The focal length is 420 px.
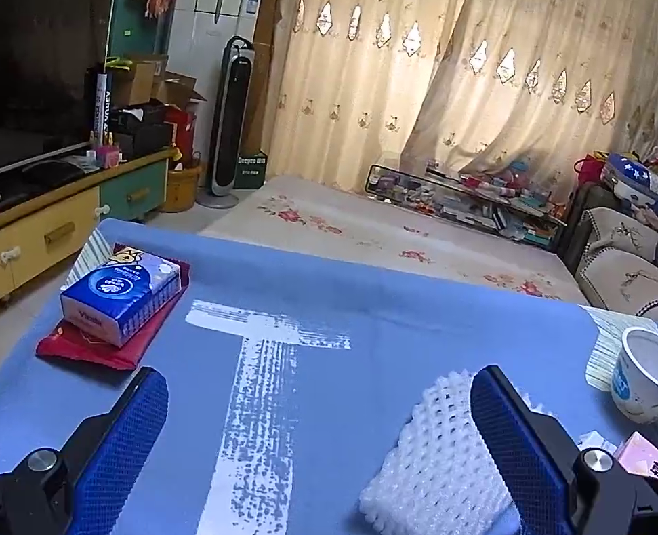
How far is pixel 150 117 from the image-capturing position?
1.75 metres

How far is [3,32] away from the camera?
0.94 meters

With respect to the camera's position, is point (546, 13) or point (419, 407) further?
point (546, 13)

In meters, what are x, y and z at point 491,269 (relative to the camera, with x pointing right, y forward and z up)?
(0.763, 1.854, -0.010)

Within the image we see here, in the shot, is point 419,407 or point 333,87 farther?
point 333,87

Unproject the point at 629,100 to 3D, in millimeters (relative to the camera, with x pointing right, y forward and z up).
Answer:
(2041, 2101, 1116)

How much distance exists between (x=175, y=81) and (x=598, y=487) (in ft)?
7.37

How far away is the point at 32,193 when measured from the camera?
45.00 inches

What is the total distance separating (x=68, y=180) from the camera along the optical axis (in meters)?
1.30

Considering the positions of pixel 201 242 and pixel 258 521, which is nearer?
pixel 258 521

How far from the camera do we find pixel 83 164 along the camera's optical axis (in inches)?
56.63

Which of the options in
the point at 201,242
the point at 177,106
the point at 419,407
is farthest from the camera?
the point at 177,106

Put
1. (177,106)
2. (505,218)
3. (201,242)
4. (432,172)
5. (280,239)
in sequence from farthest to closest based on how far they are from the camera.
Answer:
(432,172) > (505,218) > (177,106) > (280,239) > (201,242)

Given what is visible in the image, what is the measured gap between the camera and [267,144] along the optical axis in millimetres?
2734

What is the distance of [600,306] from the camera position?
1.60m

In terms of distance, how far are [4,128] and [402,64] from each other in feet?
7.47

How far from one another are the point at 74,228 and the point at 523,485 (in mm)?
1662

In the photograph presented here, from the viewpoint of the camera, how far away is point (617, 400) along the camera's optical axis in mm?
280

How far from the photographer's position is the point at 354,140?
2682 mm

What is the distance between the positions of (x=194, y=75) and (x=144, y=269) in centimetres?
224.1

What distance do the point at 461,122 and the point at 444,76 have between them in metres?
0.32

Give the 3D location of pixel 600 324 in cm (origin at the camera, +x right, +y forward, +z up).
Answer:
(28.0, 36.1, -5.9)

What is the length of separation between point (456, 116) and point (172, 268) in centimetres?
263.4
